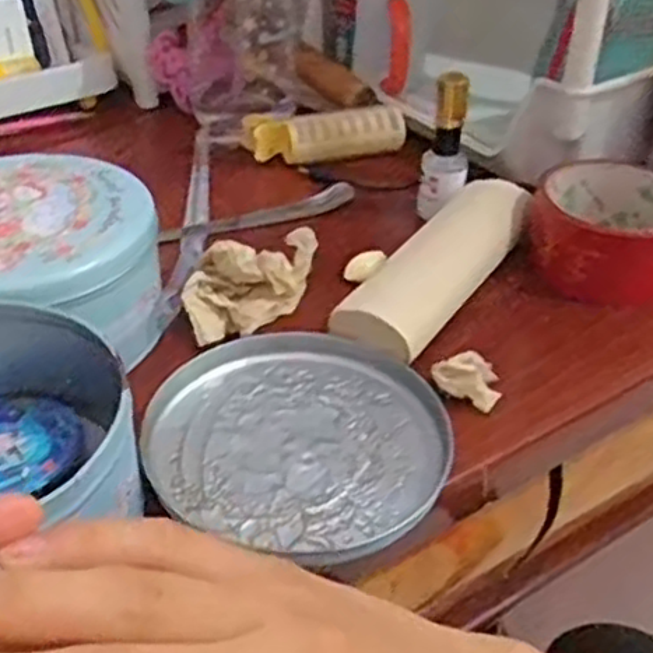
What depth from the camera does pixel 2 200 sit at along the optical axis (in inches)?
16.61

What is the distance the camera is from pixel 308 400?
41.8 centimetres

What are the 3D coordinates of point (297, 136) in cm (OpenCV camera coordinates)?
(-2.1, -13.2, 60.0)

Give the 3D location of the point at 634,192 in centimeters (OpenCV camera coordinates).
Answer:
(18.2, -8.0, 53.0)

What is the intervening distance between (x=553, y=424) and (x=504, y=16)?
0.465 metres

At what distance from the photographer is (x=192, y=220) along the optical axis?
55.1cm

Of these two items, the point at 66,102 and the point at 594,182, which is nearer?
the point at 594,182

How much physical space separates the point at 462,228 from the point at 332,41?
27.0cm

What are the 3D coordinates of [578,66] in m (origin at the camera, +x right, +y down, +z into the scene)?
(0.150, -0.155, 0.529)

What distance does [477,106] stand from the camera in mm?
710

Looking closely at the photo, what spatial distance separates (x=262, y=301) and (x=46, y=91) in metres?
0.309

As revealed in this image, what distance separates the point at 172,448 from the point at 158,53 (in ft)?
1.246

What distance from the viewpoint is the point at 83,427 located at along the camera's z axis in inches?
15.04

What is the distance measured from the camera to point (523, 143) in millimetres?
566

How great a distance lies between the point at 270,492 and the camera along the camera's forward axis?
1.215 feet

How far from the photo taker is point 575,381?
1.454 feet

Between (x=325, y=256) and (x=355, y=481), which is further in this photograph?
(x=325, y=256)

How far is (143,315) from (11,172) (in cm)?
10.9

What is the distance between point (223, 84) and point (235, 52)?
1.11 inches

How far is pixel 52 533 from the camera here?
19.0cm

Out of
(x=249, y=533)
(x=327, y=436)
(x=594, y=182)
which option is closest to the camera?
(x=249, y=533)

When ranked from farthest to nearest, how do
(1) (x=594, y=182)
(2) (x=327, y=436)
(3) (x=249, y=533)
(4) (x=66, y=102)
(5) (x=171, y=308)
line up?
(4) (x=66, y=102) > (1) (x=594, y=182) > (5) (x=171, y=308) > (2) (x=327, y=436) > (3) (x=249, y=533)

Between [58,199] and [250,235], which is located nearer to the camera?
[58,199]
